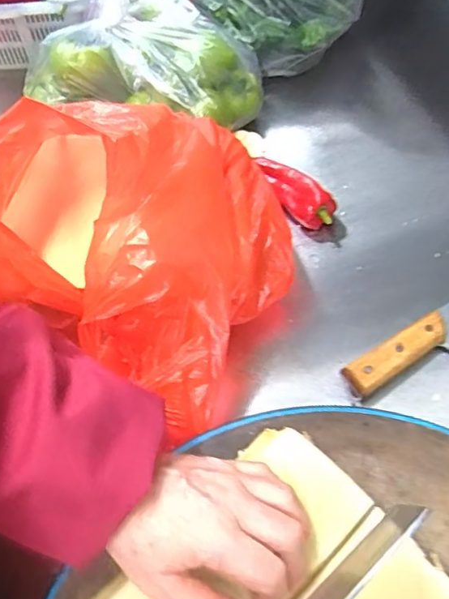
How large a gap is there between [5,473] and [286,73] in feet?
2.094

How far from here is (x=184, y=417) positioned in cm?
40.3

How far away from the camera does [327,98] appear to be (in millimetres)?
727

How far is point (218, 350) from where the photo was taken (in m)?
0.428

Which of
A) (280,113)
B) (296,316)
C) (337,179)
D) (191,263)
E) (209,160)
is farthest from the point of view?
(280,113)

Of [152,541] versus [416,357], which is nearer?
[152,541]

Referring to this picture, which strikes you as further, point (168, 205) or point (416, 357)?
point (416, 357)

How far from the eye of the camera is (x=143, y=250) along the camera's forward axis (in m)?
0.387

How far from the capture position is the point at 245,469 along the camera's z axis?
328 mm

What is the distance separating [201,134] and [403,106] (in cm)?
36.7

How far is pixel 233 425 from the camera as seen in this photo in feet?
1.281

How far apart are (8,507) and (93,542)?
5.0 centimetres

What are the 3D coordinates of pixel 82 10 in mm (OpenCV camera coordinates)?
(-177, -360, 644)

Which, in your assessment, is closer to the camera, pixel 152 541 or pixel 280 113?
pixel 152 541

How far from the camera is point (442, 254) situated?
552mm

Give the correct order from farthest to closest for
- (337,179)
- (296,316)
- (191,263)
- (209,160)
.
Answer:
(337,179), (296,316), (209,160), (191,263)

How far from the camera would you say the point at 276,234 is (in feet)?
1.589

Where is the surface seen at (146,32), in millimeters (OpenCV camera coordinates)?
(-93, -317, 619)

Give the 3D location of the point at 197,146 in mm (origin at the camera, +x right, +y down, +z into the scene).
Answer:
(-25, -139, 477)

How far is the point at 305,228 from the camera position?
57.1 cm

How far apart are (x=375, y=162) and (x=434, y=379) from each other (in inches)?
11.17

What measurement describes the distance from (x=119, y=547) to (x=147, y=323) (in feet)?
0.654
